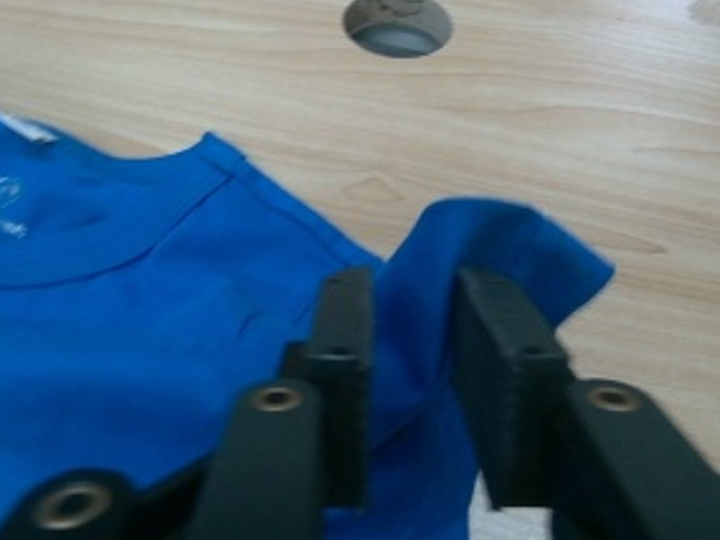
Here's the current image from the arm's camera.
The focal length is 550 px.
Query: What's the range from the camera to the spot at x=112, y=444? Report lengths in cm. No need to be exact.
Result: Its depth is about 13 cm.
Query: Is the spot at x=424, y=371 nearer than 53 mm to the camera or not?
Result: No.
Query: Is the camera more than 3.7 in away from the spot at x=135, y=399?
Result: Yes.
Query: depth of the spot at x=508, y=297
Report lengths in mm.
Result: I'd say 90 mm.
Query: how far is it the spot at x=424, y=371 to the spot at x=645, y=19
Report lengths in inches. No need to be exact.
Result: The distance is about 9 in.
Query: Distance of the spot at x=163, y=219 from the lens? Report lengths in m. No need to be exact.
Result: About 0.17 m.
